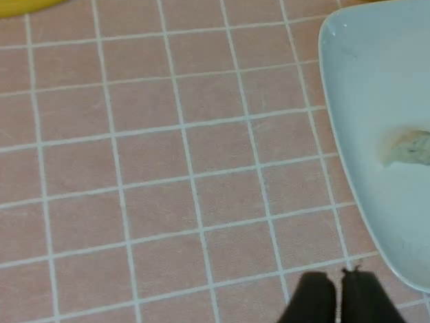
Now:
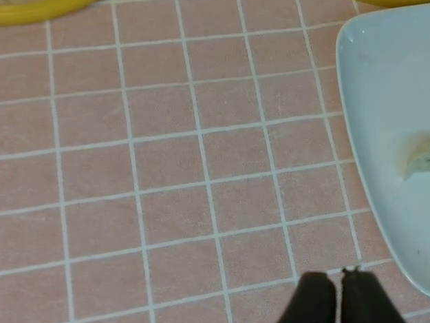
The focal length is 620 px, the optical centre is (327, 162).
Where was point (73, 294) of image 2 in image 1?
[56, 290]
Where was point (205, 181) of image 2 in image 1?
[189, 175]
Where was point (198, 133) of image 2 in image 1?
[181, 127]
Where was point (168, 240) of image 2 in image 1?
[152, 235]
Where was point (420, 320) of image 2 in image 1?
[405, 312]
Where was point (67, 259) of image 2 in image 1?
[51, 255]
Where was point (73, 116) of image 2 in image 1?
[55, 111]
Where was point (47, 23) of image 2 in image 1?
[26, 16]
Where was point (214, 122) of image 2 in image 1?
[197, 117]
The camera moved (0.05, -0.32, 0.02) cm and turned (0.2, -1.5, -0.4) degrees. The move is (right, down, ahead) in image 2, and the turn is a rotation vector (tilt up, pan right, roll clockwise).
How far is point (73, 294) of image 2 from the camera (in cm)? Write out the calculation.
In image 1: (56, 290)
Lens distortion: small
Without the rotation = (56, 290) rotated by (-0.2, 1.5, 0.4) degrees = (74, 289)
Parallax in y = 289 - 294 = -5 px, too small to triangulate
Estimated depth ≈ 39.2 cm
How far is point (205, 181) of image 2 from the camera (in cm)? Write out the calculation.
In image 1: (189, 175)
Lens distortion: small
Without the rotation = (189, 175) rotated by (-0.2, 1.5, 0.4) degrees = (206, 176)
Parallax in y = 176 - 181 = -5 px, too small to triangulate
Estimated depth ≈ 43.5 cm
